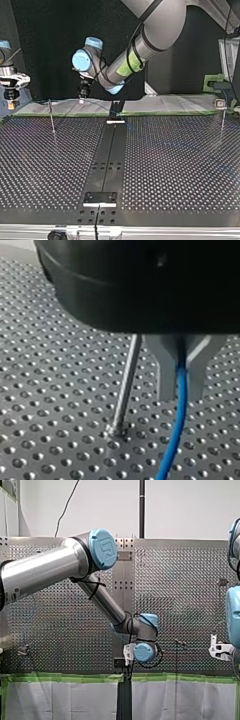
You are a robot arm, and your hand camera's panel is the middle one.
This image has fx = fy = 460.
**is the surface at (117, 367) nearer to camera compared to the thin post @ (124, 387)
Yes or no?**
No

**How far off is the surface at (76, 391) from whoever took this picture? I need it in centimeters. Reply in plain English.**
Looking through the camera, the surface at (76, 391) is about 40.6 cm away.

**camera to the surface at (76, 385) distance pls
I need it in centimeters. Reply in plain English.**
The distance from the camera to the surface at (76, 385) is 41.1 cm.

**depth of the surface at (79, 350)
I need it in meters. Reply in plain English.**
The camera is separated from the surface at (79, 350) by 0.468 m.

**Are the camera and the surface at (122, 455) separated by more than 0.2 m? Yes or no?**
Yes

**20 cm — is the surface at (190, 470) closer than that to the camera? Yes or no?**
No

